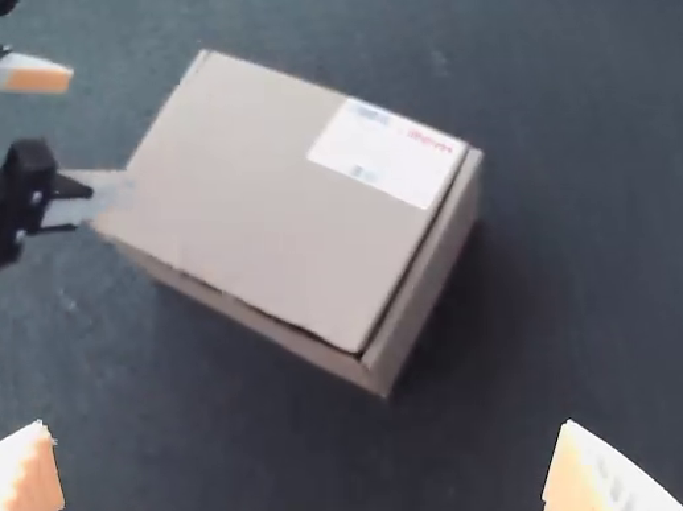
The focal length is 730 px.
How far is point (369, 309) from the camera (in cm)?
34.3
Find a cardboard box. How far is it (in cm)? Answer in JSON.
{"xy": [304, 210], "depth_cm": 36.1}
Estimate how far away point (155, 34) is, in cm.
53.2
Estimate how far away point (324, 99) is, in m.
0.375
